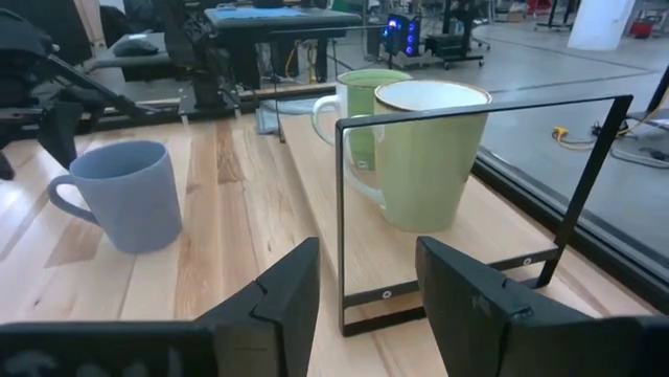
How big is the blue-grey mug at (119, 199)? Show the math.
Real size: about 11.5 cm
Edges: (62, 209), (175, 190)
Size in pixels = sqrt((175 - 62)^2 + (209 - 190)^2) = 115 px
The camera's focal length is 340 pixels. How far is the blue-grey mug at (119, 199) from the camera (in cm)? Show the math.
Depth = focal length * real size / size in pixels = 340 * 11.5 / 115 = 34.0 cm
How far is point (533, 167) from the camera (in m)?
2.325
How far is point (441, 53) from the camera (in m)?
4.550
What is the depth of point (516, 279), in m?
0.318
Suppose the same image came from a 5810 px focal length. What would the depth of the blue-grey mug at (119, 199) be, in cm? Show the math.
Depth = focal length * real size / size in pixels = 5810 * 11.5 / 115 = 581.0 cm
